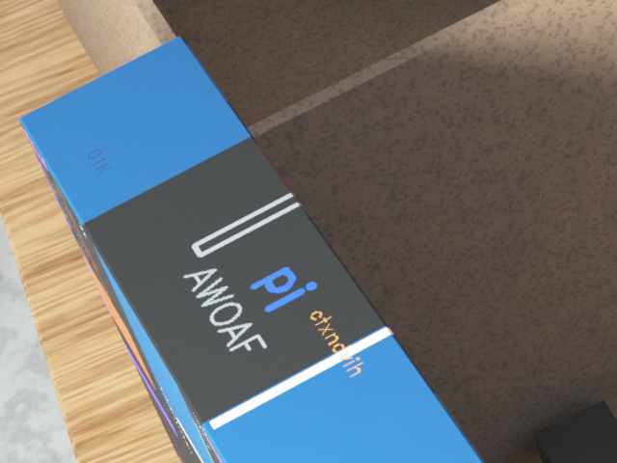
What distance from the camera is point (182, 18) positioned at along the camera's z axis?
3.896 feet

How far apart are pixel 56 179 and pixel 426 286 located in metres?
0.202

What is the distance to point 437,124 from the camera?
82.6 centimetres

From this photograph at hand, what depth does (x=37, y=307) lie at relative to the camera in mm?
1083

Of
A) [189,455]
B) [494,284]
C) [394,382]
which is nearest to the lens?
[394,382]

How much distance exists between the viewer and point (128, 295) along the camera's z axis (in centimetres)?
67.1

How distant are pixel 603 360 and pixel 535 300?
53mm

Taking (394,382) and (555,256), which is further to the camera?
(555,256)

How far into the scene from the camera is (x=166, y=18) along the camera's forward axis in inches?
46.88

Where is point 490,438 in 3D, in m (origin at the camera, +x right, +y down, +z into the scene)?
(0.070, 0.080, 0.940)

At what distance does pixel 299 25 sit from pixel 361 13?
0.030m

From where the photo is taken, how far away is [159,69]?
0.732 metres

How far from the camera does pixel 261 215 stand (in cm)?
67.9

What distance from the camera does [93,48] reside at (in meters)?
1.136

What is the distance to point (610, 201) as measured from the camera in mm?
885

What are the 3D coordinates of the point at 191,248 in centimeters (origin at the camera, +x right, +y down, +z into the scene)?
(-3.3, 0.5, 67.8)

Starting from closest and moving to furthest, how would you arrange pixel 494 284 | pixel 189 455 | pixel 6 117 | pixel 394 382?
1. pixel 394 382
2. pixel 189 455
3. pixel 494 284
4. pixel 6 117

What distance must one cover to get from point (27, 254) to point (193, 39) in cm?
14.3

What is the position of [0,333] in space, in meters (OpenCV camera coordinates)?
(-0.294, 0.097, 2.320)

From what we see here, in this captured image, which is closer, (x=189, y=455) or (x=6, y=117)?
(x=189, y=455)

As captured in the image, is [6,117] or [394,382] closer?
[394,382]

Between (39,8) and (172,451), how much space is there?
31.0 centimetres

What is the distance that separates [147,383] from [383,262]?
108mm
